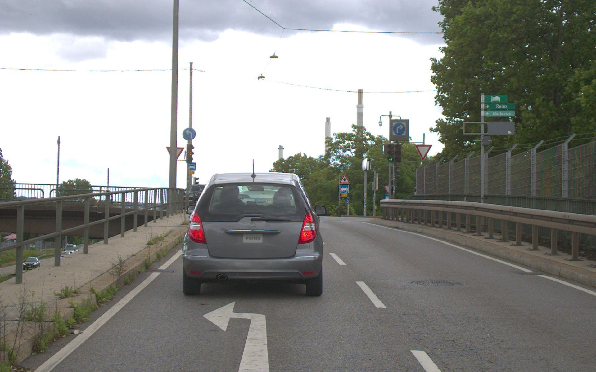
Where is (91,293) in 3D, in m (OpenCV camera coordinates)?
(-2.38, 1.28, 12.36)

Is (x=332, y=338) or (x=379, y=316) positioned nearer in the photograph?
(x=332, y=338)

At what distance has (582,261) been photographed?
18.0m

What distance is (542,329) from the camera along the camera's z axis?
10865mm

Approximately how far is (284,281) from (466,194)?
1989 centimetres

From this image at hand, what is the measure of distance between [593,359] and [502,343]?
105 centimetres

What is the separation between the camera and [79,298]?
38.4 ft

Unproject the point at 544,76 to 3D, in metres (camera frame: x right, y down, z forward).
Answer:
(7.39, -3.12, 31.63)

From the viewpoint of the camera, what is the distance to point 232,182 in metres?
12.8

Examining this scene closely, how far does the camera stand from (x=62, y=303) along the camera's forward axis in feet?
37.0

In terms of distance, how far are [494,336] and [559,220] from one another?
959 cm

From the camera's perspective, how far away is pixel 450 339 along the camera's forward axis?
10205 millimetres

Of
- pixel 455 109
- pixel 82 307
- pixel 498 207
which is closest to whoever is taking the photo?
pixel 82 307

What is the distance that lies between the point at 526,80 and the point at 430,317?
21548 millimetres

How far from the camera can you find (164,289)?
14.2 meters

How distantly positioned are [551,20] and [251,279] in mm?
19876

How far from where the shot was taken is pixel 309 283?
12.5m

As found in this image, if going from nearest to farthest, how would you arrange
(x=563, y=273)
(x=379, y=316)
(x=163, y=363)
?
(x=163, y=363), (x=379, y=316), (x=563, y=273)

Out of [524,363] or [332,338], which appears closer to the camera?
[524,363]

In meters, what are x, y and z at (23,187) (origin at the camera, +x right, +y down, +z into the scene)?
(-12.89, 0.23, 50.35)

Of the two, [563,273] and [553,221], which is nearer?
[563,273]

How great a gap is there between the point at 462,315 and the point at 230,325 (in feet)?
8.94

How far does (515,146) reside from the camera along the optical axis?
105ft
